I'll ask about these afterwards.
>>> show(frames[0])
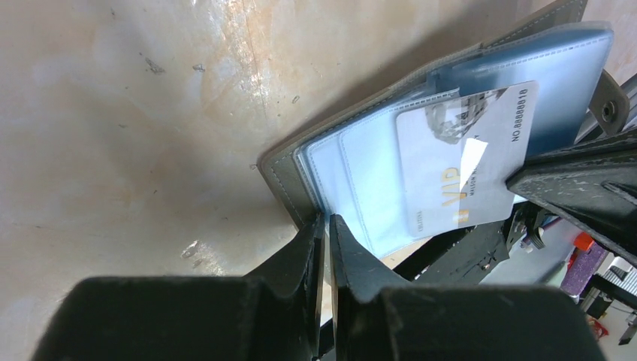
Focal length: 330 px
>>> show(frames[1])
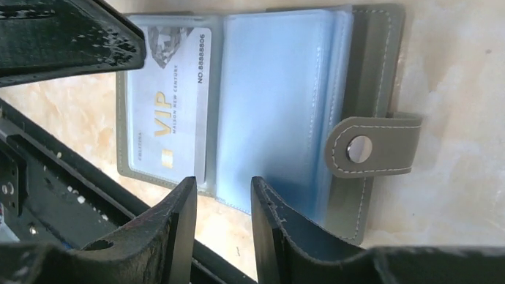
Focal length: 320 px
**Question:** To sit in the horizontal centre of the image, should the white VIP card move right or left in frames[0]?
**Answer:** Left.

